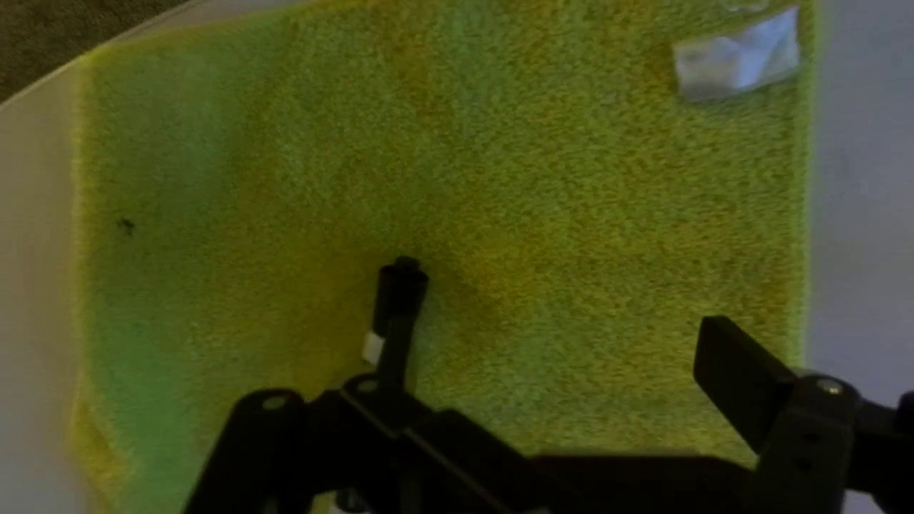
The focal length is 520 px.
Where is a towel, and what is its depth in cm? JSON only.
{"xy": [318, 138], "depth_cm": 20.1}
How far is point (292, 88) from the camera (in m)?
0.197
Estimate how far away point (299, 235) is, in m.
0.213
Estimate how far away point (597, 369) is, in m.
0.205
